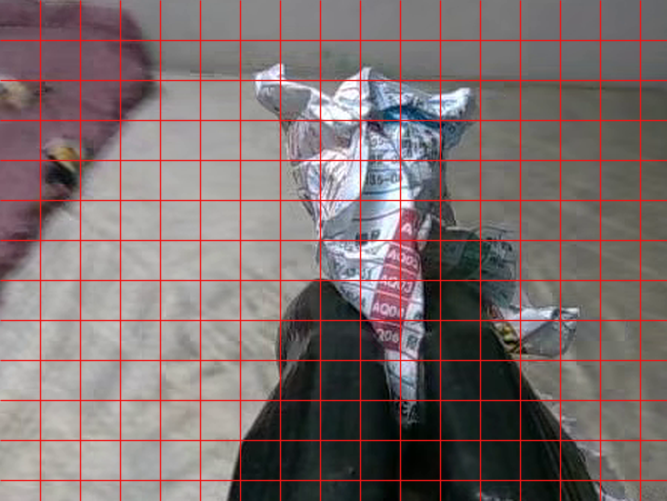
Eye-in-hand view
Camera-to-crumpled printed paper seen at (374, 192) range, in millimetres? 89
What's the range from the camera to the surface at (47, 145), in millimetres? 956
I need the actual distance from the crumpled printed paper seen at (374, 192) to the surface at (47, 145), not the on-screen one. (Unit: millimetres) 990
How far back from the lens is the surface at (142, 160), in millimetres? 1027
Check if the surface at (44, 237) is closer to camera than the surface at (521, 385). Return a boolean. false
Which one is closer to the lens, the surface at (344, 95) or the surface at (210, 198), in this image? surface at (344, 95)
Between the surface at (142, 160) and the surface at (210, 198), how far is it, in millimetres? 180
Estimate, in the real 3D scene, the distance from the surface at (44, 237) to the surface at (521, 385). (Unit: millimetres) 865
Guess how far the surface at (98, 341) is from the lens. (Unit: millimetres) 660
